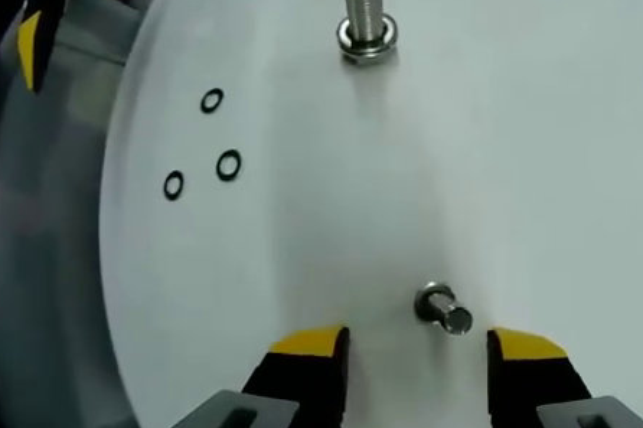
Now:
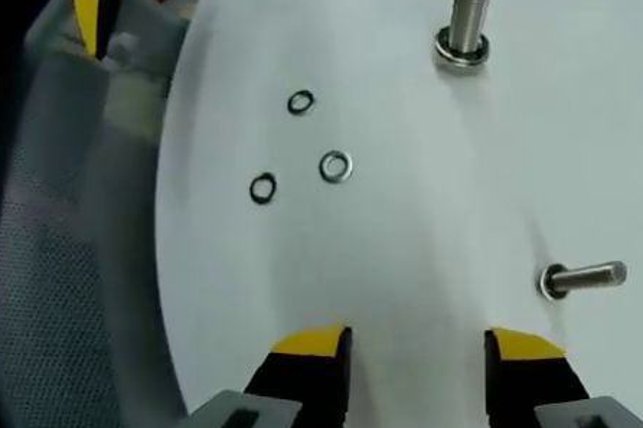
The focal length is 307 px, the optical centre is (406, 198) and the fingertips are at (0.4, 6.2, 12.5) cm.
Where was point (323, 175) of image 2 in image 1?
[219, 173]
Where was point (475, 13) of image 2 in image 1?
out of view
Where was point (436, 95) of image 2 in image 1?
[336, 89]
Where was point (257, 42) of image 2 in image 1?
[190, 40]
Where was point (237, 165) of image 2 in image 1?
[156, 162]
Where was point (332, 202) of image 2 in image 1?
[228, 200]
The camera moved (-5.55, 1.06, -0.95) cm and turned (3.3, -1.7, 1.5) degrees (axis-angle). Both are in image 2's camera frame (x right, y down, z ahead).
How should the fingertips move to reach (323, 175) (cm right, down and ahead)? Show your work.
Same point in image 1: (219, 173)
Lens distortion: too large to triangulate
Depth ≈ 16.5 cm
Right of the camera ≈ -4.6 cm
Down from the camera ≈ -1.3 cm
Offset = (right, down, depth) - fingertips = (-4.6, -1.3, 16.5) - (0.4, 6.2, 12.5) = (-5.0, -7.5, 4.0) cm
Between the fingers? no
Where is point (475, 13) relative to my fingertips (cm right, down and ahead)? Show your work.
Same point in image 1: out of view, so can't triangulate
Depth ≈ 14.3 cm
Right of the camera ≈ 3.7 cm
Down from the camera ≈ -10.1 cm
Offset = (right, down, depth) - fingertips = (3.7, -10.1, 14.3) - (0.4, 6.2, 12.5) = (3.3, -16.3, 1.8) cm
Between the fingers? no
